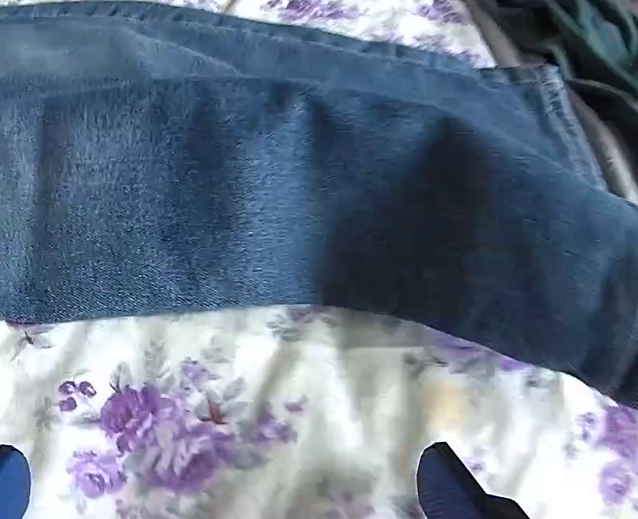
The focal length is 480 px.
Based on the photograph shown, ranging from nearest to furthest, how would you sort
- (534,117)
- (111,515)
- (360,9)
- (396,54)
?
(111,515) < (534,117) < (396,54) < (360,9)

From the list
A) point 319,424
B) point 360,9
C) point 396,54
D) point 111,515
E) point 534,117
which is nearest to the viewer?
point 111,515

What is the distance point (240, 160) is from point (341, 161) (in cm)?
3.0

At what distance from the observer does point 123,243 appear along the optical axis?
138 millimetres

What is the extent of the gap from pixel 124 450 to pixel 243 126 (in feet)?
0.321

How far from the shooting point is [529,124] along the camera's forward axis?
0.739 ft

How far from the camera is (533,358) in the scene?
142 millimetres

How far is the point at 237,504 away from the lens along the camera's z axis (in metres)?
0.110

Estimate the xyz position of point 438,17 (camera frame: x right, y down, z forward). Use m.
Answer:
(0.098, -0.184, 0.332)

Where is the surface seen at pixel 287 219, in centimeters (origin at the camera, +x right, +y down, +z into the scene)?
(-0.9, -1.2, 14.4)

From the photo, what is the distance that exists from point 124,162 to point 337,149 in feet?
0.212

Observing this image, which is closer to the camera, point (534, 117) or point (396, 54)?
point (534, 117)

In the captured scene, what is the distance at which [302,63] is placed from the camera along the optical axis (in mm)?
232

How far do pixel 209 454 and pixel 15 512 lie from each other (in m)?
0.053

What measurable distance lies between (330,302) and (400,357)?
0.090 ft

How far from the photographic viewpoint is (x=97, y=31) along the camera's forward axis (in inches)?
9.15

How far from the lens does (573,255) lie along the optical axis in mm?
127

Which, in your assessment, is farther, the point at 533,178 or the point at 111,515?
the point at 533,178

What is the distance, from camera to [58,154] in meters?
0.137

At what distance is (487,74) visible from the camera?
10.08 inches

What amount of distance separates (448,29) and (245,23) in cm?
15.3

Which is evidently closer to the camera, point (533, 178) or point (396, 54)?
point (533, 178)

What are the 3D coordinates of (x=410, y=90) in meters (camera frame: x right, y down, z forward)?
(0.047, -0.083, 0.227)
